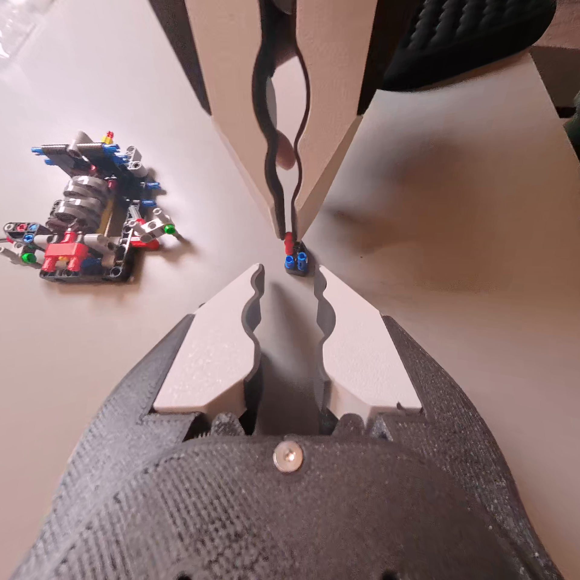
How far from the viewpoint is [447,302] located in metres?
0.150

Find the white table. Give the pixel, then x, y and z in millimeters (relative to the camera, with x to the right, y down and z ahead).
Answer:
[439, 314], at (91, 15, 148)

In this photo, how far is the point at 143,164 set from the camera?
0.197 m

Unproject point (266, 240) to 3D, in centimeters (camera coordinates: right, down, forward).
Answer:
(-1.6, -3.5, 17.0)

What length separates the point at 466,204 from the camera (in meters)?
0.170

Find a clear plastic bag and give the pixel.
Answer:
(15, 25)

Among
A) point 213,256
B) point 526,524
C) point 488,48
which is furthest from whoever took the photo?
point 488,48

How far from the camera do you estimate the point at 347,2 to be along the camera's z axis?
0.075m

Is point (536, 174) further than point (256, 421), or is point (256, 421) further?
point (536, 174)

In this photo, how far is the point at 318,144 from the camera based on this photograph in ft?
0.329

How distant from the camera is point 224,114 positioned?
99 millimetres

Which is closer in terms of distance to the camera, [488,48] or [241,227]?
[241,227]

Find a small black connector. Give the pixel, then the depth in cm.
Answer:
[297, 269], 15.6 cm

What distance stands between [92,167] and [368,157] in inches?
7.76

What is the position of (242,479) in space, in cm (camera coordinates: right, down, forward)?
(-0.9, 3.6, 4.7)

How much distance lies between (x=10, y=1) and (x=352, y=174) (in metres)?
0.416

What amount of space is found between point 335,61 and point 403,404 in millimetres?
111

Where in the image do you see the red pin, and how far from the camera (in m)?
(288, 244), 0.142 m

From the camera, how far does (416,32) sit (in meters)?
0.196

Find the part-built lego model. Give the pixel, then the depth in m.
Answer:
[85, 213], 0.154 m

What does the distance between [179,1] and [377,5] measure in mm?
64

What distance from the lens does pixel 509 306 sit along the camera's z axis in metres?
0.147
